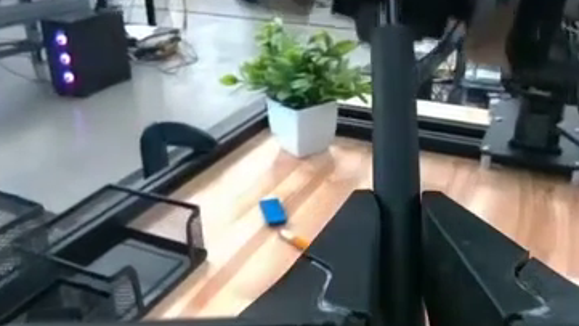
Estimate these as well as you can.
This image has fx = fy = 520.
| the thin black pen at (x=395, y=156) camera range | 10.0 centimeters |
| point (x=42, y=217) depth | 39.5 centimeters |
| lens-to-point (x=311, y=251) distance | 7.7 centimeters |
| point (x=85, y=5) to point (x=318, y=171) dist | 362.1 centimeters |
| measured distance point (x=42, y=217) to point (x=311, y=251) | 36.4 centimeters |
